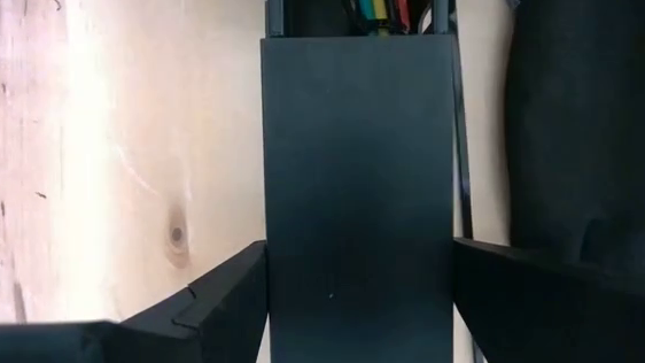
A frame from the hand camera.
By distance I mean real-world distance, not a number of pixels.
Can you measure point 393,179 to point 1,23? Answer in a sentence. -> Measured point to point, point 393,179 and point 1,23 are 16.5 centimeters apart.
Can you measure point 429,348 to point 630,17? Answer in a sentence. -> Measured point to point, point 429,348 and point 630,17 are 13.3 centimeters apart.
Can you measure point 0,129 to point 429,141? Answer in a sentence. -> Measured point to point, point 0,129 and point 429,141 are 16.2 centimeters apart.
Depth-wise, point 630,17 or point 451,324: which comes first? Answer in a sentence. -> In the depth comparison of point 630,17 and point 451,324, the closer one is point 451,324.
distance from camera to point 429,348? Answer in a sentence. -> From where the picture was taken, point 429,348 is about 9.5 centimeters away.
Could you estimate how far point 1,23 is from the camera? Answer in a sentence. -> The distance from the camera to point 1,23 is 14.7 centimeters.
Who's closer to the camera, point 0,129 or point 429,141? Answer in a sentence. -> Depth-wise, of point 0,129 and point 429,141, the nearer is point 429,141.
